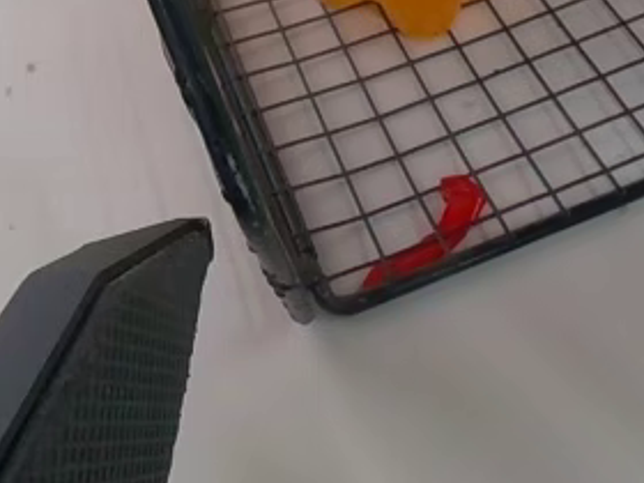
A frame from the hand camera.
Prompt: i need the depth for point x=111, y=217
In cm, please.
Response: I'd estimate 21.3cm.

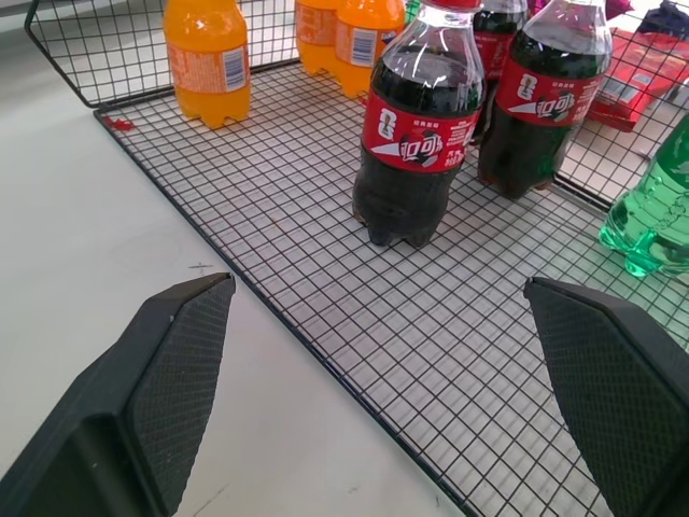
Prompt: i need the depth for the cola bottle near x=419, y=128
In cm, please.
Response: I'd estimate 22.2cm.

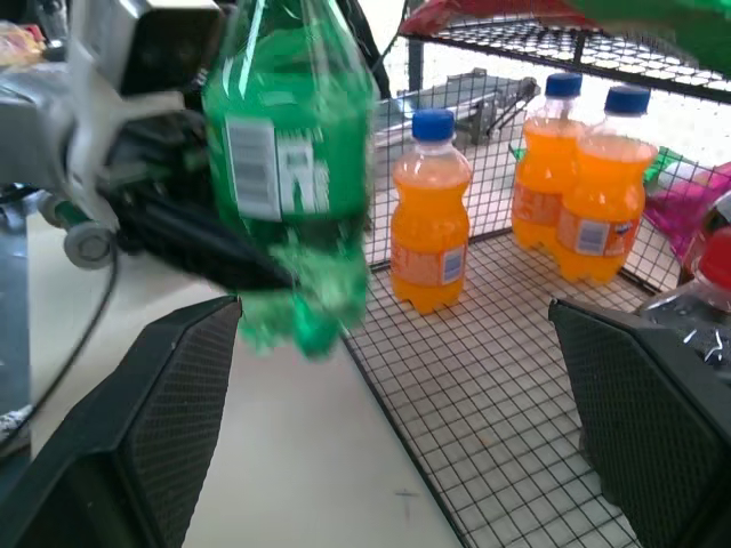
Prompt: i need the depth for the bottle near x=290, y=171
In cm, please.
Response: I'd estimate 15.5cm.

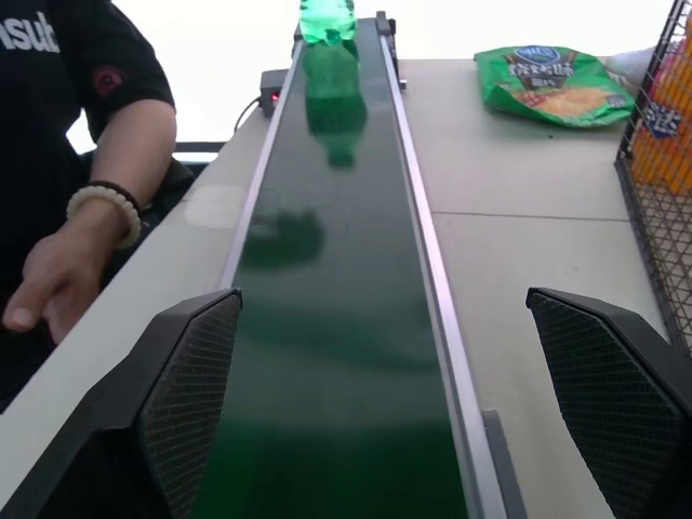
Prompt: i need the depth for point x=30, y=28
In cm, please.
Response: I'd estimate 42.6cm.

